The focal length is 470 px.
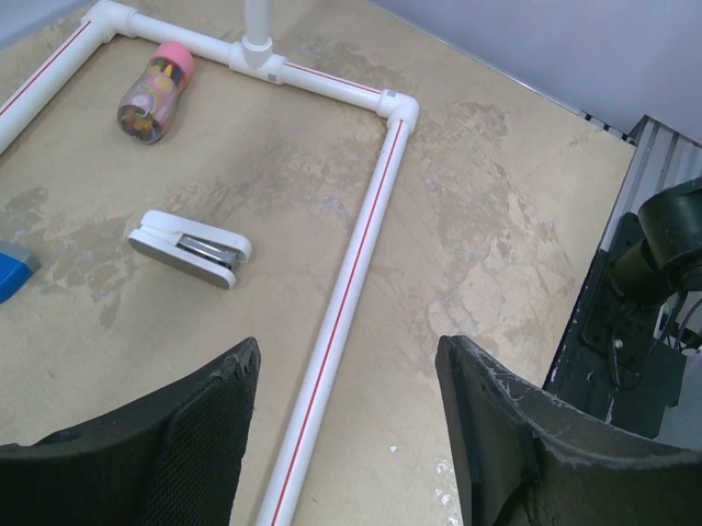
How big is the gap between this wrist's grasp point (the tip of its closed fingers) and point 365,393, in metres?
0.283

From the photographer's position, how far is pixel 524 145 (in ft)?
1.951

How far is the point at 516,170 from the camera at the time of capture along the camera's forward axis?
0.571 metres

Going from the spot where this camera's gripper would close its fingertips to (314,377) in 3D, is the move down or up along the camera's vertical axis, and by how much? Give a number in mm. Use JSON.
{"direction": "down", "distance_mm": 72}

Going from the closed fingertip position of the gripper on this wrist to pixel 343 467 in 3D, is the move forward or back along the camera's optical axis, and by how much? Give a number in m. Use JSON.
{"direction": "forward", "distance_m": 0.238}

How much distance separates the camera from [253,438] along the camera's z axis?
1.275ft

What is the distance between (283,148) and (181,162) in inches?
4.32

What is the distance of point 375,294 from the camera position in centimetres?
46.6

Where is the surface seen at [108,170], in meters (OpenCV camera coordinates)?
(-0.247, -0.095, 0.497)

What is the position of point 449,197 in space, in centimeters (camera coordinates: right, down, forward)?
(11.4, -7.5, 53.7)

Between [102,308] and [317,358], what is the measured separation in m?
0.194

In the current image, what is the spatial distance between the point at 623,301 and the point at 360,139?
0.344 metres

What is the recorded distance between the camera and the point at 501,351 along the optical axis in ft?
1.480

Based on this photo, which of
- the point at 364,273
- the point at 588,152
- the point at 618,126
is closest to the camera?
the point at 364,273

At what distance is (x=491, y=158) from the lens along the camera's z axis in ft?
1.887

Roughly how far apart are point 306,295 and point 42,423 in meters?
0.232

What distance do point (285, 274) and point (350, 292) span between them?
6.6cm

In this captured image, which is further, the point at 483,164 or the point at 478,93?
the point at 478,93

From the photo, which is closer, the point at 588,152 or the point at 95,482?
the point at 95,482

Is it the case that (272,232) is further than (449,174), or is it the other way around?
(449,174)

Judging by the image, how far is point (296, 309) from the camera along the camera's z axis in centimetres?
44.8

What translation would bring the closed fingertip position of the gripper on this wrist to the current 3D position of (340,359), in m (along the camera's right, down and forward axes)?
(-0.011, 0.061, 0.279)

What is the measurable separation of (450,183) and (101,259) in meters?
0.371

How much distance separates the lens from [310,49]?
62.9cm

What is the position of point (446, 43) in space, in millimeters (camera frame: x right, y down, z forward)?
(140, -319, 677)

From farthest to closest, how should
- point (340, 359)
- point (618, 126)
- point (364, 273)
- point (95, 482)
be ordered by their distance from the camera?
point (618, 126) → point (364, 273) → point (340, 359) → point (95, 482)

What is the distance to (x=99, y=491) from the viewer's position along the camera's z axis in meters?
0.064
